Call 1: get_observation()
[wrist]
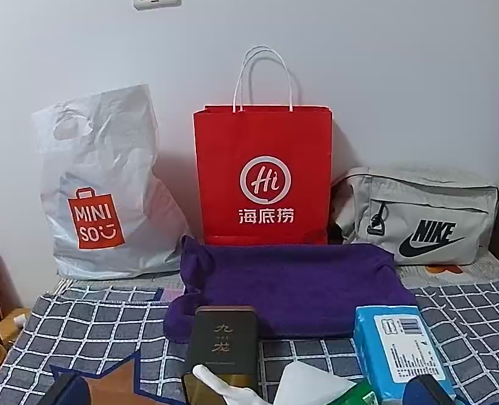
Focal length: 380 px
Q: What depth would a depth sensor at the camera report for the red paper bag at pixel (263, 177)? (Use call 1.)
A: 63.4 cm.
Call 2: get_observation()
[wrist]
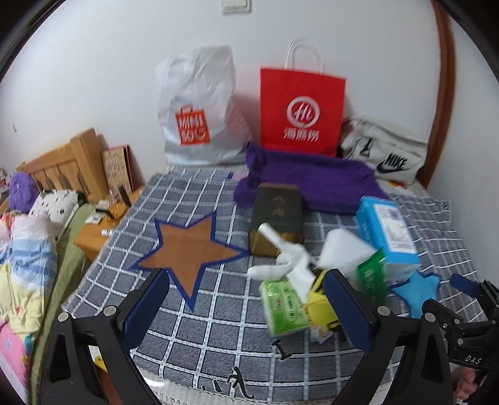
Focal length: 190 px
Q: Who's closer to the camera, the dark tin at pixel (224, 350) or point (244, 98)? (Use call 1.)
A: The dark tin at pixel (224, 350).
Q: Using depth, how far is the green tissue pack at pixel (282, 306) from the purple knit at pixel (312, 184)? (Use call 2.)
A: 32.5 cm.
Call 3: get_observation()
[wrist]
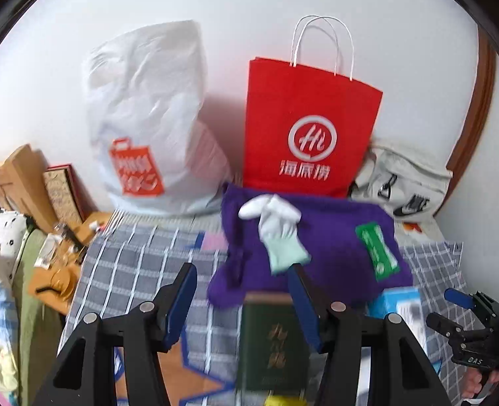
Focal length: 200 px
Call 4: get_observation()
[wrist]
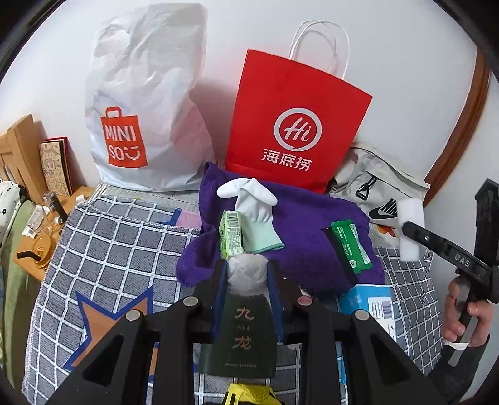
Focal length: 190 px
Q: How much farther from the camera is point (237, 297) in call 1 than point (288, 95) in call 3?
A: 30.2 cm.
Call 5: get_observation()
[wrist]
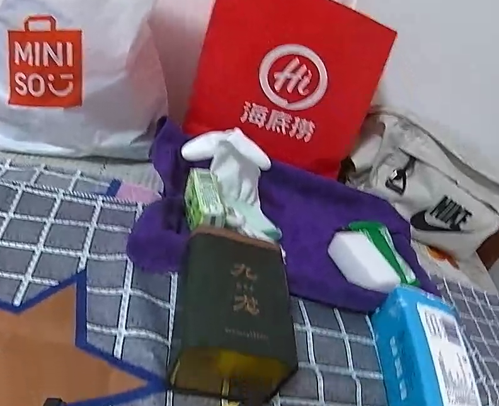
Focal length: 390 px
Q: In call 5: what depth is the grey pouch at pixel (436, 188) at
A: 56.0 cm.
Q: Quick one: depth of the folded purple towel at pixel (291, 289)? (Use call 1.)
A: 59.0 cm.
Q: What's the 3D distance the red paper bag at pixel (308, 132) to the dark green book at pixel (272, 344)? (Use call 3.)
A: 30.7 cm.
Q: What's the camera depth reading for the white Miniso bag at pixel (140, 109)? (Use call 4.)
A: 19.1 cm.
